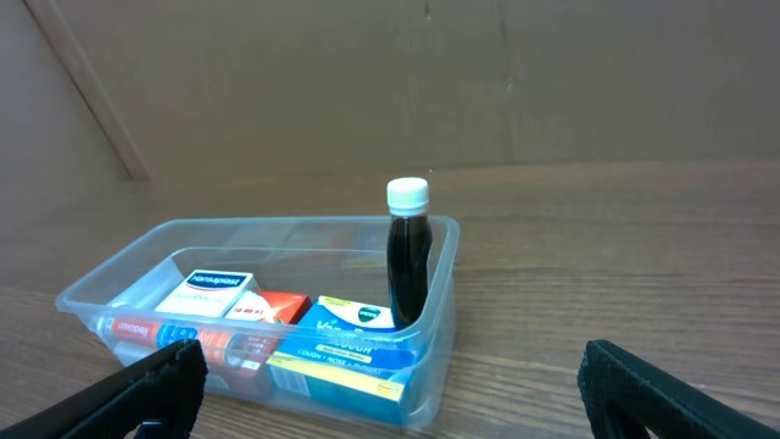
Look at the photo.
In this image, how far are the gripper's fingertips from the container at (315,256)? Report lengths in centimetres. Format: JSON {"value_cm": 29.4}
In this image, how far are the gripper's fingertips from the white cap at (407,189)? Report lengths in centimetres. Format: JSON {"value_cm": 19.1}
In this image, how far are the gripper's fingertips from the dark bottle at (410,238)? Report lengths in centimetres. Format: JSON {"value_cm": 19.1}
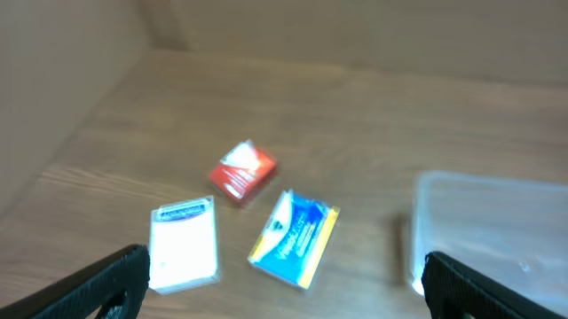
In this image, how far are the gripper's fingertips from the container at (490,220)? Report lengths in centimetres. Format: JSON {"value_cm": 43.9}
